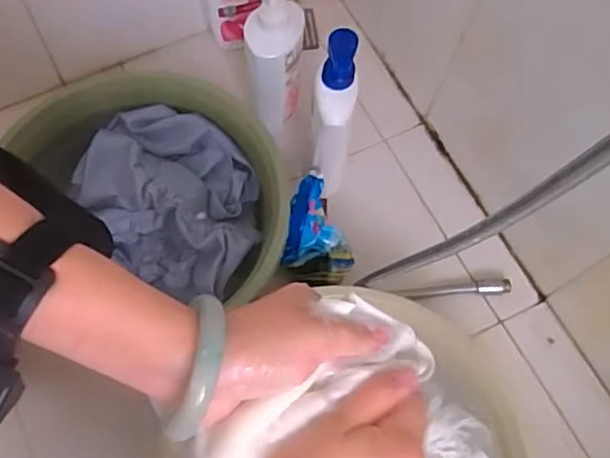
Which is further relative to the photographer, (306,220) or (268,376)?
(306,220)

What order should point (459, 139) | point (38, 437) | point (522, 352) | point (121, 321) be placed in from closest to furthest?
point (121, 321)
point (38, 437)
point (522, 352)
point (459, 139)

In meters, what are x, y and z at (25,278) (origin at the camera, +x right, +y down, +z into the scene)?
(-0.132, 0.023, 0.269)

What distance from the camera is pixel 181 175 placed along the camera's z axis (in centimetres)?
73.8

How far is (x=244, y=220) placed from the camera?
73.9 cm

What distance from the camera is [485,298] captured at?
0.798 m

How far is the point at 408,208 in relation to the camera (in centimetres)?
86.9

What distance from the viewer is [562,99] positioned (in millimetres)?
660

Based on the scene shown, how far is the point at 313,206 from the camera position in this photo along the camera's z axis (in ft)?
2.434

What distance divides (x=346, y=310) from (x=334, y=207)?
0.552 m

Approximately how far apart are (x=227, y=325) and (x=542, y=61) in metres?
0.491

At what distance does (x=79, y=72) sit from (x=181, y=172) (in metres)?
0.276

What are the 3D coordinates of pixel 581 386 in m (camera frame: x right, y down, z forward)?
(0.335, 0.193, 0.756)

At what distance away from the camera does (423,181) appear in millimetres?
881

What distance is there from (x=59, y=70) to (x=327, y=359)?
28.36 inches

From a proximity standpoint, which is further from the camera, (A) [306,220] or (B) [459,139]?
(B) [459,139]

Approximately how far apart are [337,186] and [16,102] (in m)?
0.489

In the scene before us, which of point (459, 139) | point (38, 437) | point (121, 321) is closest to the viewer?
point (121, 321)

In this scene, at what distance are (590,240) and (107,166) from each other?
59.9 centimetres

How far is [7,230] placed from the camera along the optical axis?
276 mm

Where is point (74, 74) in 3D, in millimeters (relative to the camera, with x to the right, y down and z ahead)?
(-347, -231, 868)

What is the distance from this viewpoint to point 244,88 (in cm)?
97.1

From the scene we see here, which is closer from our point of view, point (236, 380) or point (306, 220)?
point (236, 380)
